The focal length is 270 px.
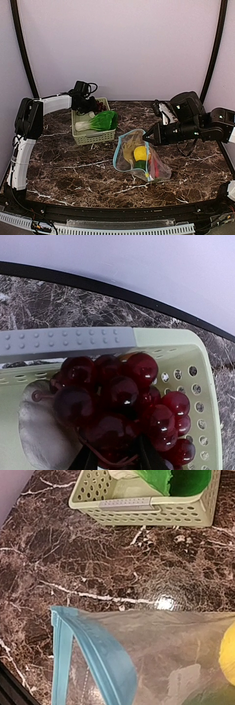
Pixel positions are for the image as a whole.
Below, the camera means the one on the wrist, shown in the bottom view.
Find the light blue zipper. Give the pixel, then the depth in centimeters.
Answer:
[102, 667], 9.3 centimeters

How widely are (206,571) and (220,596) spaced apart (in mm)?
40

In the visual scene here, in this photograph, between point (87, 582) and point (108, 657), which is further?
point (87, 582)

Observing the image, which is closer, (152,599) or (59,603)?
(152,599)

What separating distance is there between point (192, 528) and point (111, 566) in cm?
13.7

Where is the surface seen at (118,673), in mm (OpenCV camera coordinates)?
(1, 31, 94)

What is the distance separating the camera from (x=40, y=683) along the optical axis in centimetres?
41.9

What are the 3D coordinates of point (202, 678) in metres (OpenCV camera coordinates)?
(0.078, 0.083, 0.232)

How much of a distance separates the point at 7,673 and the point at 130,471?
42.9cm

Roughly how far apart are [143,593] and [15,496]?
20.75 inches

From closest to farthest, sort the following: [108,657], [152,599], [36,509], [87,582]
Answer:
[108,657], [152,599], [87,582], [36,509]

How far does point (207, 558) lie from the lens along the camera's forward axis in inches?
13.53

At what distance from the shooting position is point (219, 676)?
0.741 feet

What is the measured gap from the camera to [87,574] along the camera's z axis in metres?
0.443

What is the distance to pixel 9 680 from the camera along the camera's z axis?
18.17 inches

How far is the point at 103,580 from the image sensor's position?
0.421 m

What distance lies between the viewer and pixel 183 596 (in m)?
0.344

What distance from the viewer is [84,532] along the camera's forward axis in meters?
0.479
